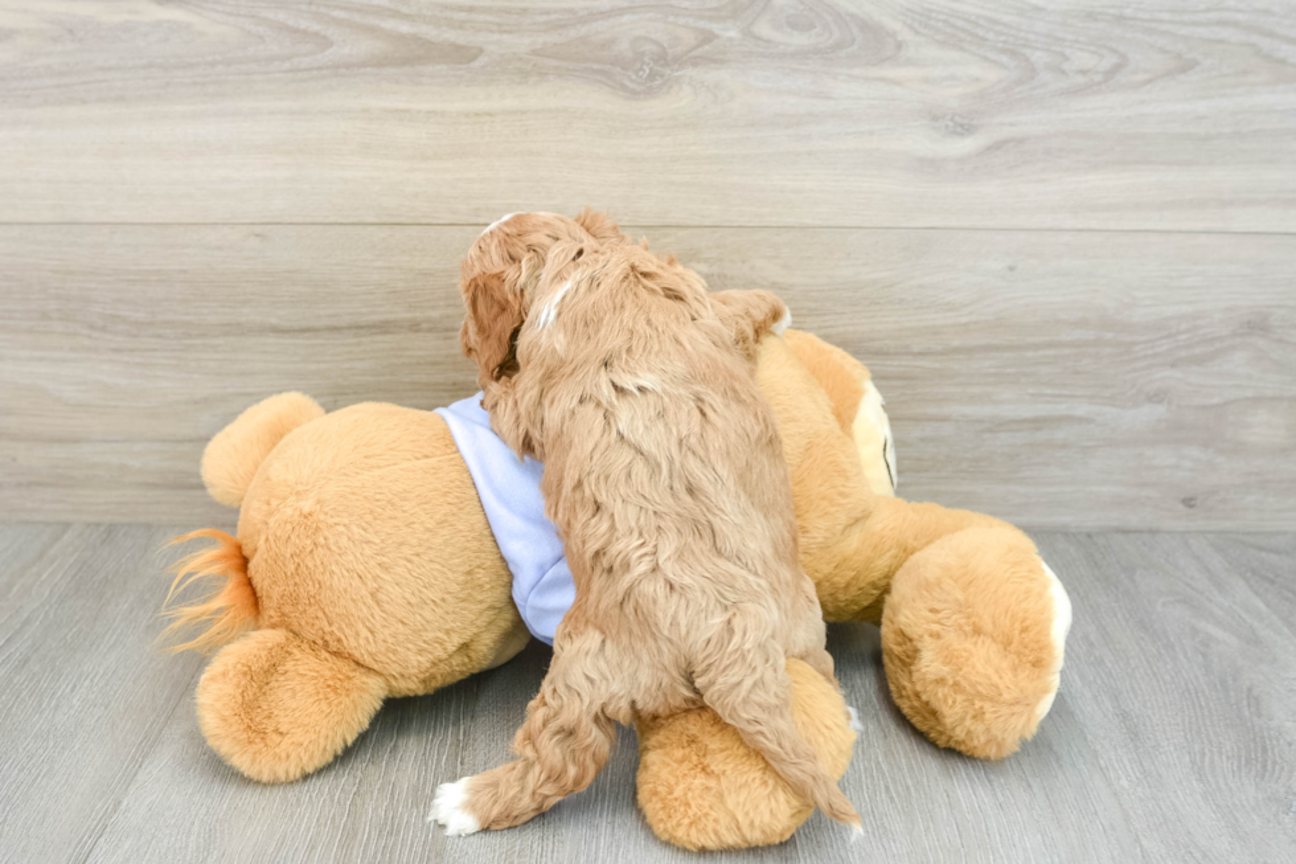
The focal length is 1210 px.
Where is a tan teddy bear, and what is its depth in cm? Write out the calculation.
Pixel: (445, 609)
Edges: (180, 576), (1066, 615)
Span in pixels = √((1066 − 180)² + (615 − 576)²) = 887 px
Physical span ≈ 45.9 cm
Distance from the camera = focal length × physical span / span in pixels = 1210 × 45.9 / 887 = 62.6 cm
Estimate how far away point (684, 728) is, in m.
0.569
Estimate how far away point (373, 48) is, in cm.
72.6
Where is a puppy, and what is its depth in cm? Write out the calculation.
Pixel: (642, 504)
Edges: (589, 213), (673, 711)
Span in pixels = √((673 − 589)² + (711 − 213)²) = 505 px
Physical span ≈ 23.5 cm
Distance from the camera = focal length × physical span / span in pixels = 1210 × 23.5 / 505 = 56.3 cm
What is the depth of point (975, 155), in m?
0.753
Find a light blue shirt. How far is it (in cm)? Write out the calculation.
Pixel: (516, 518)
Edges: (466, 398), (553, 642)
Span in pixels = √((553 − 466)² + (642 − 398)²) = 259 px
Physical span ≈ 13.3 cm
Distance from the camera = focal length × physical span / span in pixels = 1210 × 13.3 / 259 = 62.1 cm
